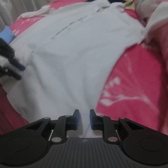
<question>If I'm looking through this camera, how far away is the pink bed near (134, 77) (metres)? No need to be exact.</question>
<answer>0.20</answer>
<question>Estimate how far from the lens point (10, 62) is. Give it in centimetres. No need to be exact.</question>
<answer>21</answer>
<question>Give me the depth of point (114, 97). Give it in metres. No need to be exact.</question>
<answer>0.19</answer>
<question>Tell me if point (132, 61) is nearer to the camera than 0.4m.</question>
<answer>Yes.</answer>
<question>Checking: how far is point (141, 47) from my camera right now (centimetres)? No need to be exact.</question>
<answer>25</answer>
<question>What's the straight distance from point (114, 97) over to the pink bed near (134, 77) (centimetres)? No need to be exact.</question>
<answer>7</answer>
